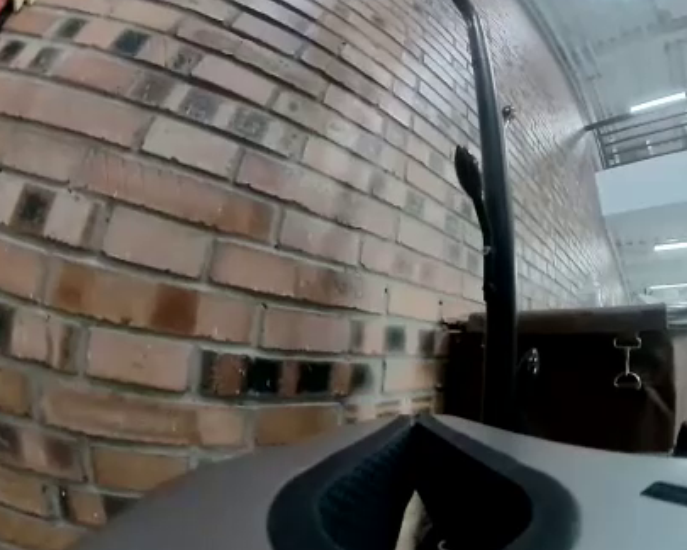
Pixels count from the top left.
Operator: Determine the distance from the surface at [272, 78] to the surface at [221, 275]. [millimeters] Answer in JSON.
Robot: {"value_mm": 294}
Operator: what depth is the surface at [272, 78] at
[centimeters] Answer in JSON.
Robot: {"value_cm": 35}
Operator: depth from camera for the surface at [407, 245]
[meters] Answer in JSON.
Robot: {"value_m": 0.43}
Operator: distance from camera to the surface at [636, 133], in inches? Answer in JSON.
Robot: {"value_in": 75}
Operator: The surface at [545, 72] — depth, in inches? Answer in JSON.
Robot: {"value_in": 55}
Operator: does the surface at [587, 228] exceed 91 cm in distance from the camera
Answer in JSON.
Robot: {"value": true}
